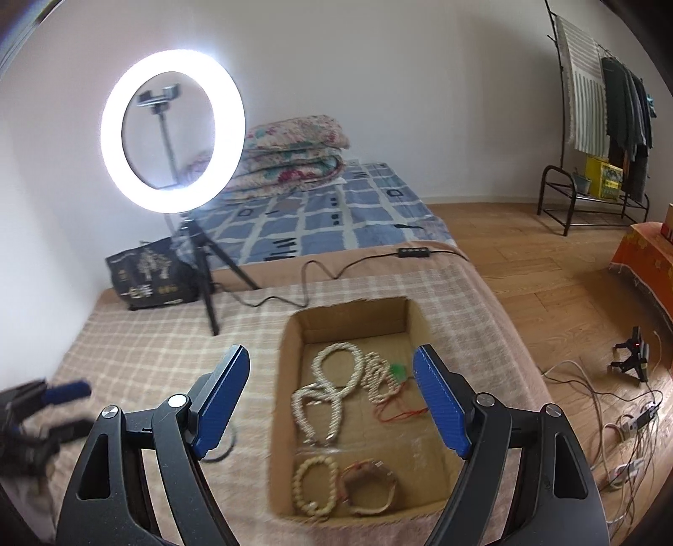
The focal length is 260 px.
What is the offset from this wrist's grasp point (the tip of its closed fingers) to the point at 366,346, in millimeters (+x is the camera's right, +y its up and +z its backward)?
(48, -56, -218)

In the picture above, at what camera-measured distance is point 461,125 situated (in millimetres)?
1247

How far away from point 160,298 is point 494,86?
1971 millimetres

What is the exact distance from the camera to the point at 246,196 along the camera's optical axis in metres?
1.074

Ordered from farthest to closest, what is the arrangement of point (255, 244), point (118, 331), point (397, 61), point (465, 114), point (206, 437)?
point (465, 114), point (397, 61), point (255, 244), point (118, 331), point (206, 437)

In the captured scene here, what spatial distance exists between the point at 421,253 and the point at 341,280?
18.0 cm

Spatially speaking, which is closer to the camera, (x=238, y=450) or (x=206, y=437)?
(x=206, y=437)

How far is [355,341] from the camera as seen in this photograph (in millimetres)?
358

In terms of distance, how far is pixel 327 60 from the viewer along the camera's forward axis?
1.062 meters

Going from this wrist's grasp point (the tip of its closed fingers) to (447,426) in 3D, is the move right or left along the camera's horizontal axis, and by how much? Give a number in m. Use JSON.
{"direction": "right", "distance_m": 0.039}

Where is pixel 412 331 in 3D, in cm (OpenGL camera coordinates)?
(10.9, -7.0, -33.4)

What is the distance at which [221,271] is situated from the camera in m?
0.580

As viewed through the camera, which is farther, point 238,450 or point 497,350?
point 497,350

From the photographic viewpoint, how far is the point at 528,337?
64.5 cm

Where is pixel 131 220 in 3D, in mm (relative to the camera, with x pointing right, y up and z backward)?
(-721, 212, -712)

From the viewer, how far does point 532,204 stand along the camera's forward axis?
57.23 inches

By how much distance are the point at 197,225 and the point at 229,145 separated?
6.22 inches

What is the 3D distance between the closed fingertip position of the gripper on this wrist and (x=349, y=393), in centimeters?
18.8

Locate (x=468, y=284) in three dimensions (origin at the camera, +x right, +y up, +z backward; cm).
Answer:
(24.2, -0.8, -41.3)

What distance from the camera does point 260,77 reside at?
1.108m

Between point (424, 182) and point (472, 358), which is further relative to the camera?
point (424, 182)

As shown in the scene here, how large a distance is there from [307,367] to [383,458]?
0.158 meters

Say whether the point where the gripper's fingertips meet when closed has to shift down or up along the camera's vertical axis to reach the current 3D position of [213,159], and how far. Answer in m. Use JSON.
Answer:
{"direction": "up", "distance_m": 0.199}

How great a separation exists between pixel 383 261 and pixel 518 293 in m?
0.693

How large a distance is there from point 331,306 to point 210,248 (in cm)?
24.0

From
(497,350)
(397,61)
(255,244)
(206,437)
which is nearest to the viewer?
(206,437)

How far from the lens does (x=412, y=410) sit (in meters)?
0.259
